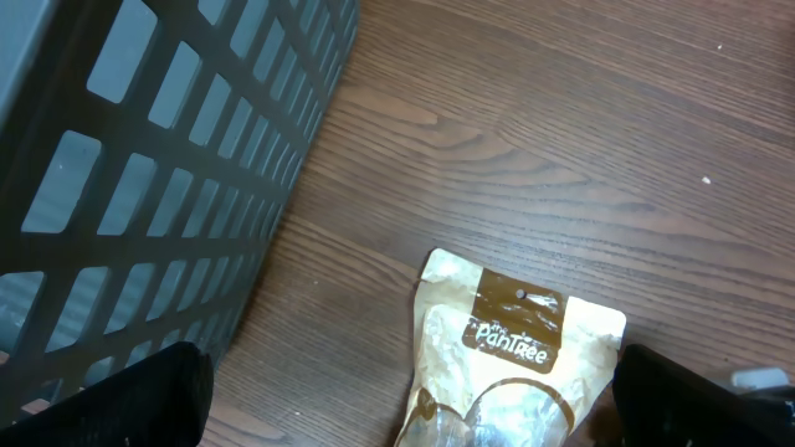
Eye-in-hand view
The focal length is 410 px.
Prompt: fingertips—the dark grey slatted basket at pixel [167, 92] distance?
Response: 10.6 cm away.

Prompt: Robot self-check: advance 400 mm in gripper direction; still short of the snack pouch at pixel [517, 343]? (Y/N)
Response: N

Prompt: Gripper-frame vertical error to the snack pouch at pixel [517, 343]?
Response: Go 13.9 cm down.

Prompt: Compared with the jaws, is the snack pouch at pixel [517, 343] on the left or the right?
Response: Right, no doubt.

